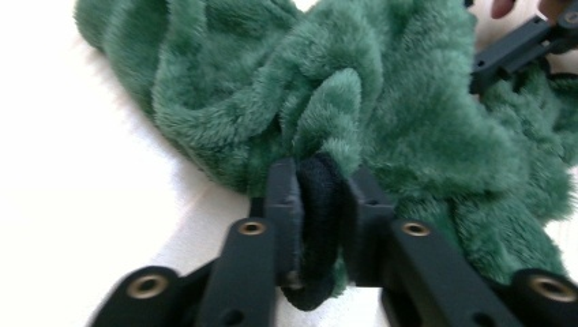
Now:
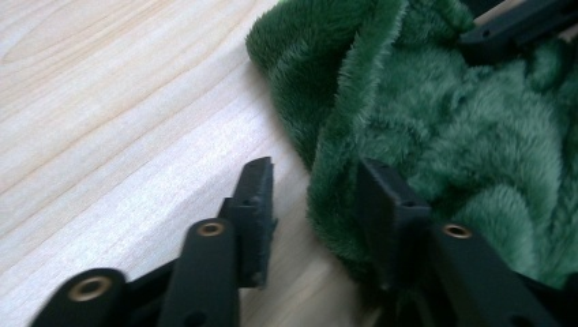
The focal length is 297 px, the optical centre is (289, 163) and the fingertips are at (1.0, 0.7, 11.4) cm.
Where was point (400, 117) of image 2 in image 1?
[225, 83]
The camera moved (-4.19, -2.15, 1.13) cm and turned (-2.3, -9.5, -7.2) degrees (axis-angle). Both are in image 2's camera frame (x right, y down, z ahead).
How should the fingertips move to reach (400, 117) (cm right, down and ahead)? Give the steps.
Same point in image 1: (225, 83)
Lens distortion: small
Without the rotation = (225, 83) rotated by (2.3, 9.5, 7.2) degrees = (286, 67)
Disparity in x = 286 − 400 = -114 px
Pixels from centre = 286 − 289 = -3 px
Depth = (focal length × move right − pixels from centre × move ahead) ÷ disparity = (297 × (-4.19) − (-3) × 1.13) ÷ (-114) = (-1244.43 − (-3.39)) ÷ (-114) = -1241.04 ÷ (-114) = 10.9 cm
Right of the camera = (x − centre x) × depth ÷ focal length = (400 − 289) × 10.9 ÷ 297 = 4.1 cm
Down from the camera = (y − centre y) × depth ÷ focal length = (117 − 163) × 10.9 ÷ 297 = -1.7 cm
From the fingertips = (right, down, depth) − fingertips = (4.1, -1.7, 10.9) − (1.0, 0.7, 11.4) = (3.1, -2.4, -0.5) cm
Between the fingers? no
